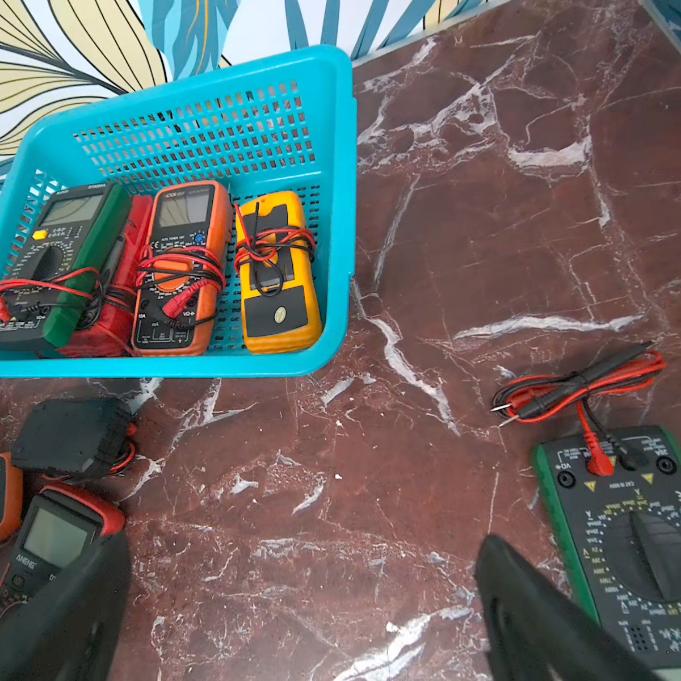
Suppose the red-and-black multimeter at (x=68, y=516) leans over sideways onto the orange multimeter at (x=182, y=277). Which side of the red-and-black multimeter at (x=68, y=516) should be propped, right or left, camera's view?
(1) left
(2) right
2
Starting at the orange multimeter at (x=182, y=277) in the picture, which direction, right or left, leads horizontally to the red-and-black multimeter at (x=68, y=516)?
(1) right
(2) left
2
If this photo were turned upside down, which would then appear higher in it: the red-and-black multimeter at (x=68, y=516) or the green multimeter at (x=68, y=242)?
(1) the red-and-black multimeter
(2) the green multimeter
1
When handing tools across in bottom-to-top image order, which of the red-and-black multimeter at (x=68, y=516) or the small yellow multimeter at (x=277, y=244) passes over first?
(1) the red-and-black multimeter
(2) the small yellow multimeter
1
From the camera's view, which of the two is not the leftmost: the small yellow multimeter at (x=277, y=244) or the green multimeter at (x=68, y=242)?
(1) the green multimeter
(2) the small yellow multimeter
2
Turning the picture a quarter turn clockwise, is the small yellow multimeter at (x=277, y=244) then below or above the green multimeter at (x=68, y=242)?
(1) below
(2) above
1
